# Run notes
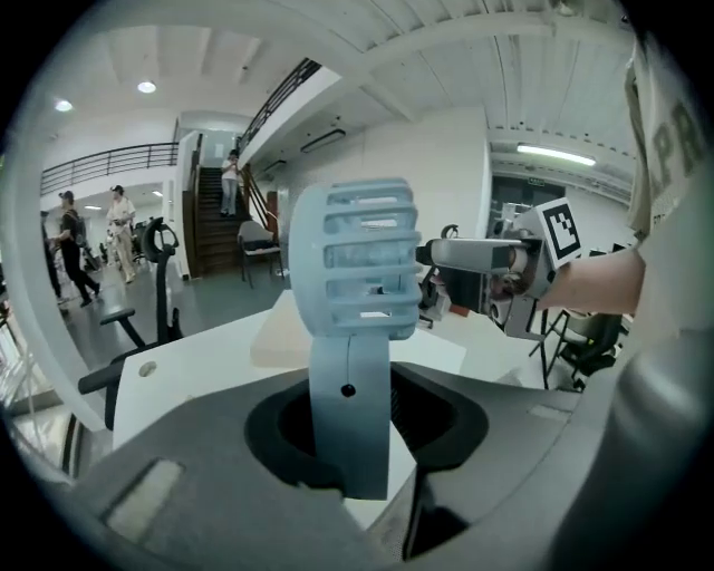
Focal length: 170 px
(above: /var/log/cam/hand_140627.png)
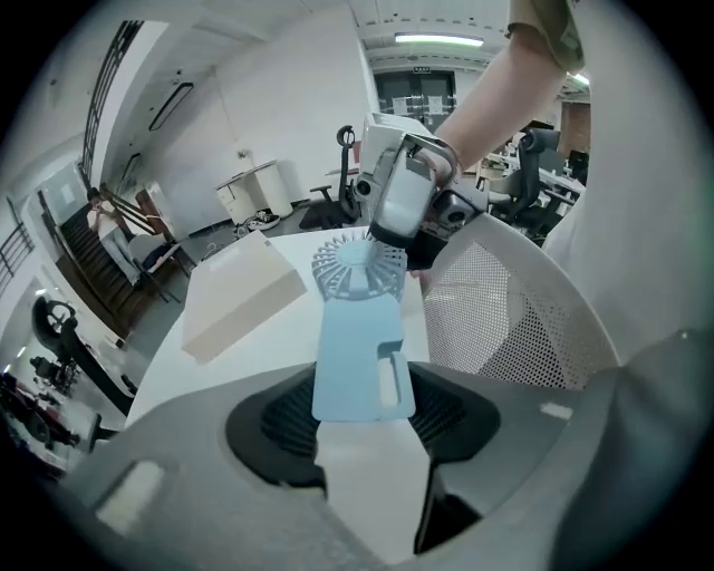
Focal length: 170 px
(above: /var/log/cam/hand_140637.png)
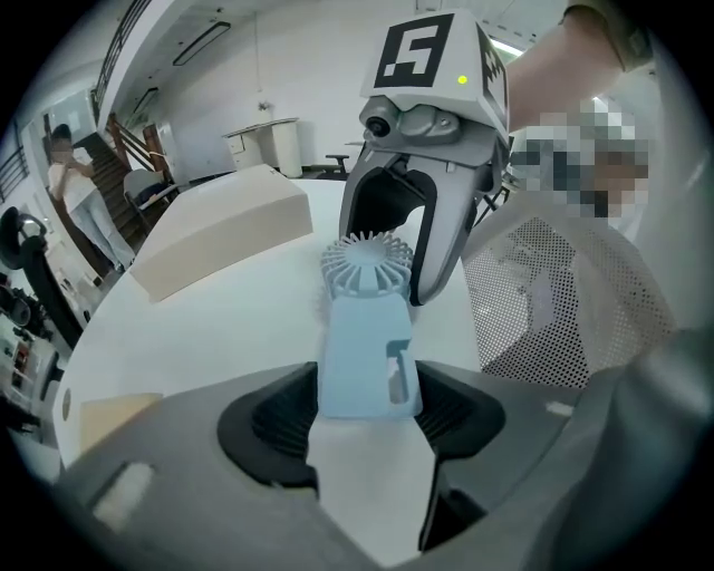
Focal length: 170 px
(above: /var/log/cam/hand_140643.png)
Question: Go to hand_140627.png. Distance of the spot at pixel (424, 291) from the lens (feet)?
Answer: Close to 4.8 feet.

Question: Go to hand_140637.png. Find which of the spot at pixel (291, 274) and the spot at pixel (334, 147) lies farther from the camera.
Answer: It would be the spot at pixel (334, 147).

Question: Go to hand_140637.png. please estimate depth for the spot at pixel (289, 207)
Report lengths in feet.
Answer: Approximately 7.1 feet.

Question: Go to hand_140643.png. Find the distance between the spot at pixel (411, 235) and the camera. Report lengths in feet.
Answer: About 0.8 feet from the camera.

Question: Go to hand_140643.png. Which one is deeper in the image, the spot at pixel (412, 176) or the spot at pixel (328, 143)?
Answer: That would be the spot at pixel (328, 143).

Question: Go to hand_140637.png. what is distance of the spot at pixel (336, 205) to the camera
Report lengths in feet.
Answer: I'd say 4.7 feet.

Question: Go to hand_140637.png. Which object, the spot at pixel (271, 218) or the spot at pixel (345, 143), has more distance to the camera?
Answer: Looks like the spot at pixel (271, 218).

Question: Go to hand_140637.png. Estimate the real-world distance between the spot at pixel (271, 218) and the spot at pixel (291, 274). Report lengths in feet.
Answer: About 7.2 feet, straight-line.

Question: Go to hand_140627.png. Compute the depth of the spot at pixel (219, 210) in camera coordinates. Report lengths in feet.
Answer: It's 9.7 feet away.

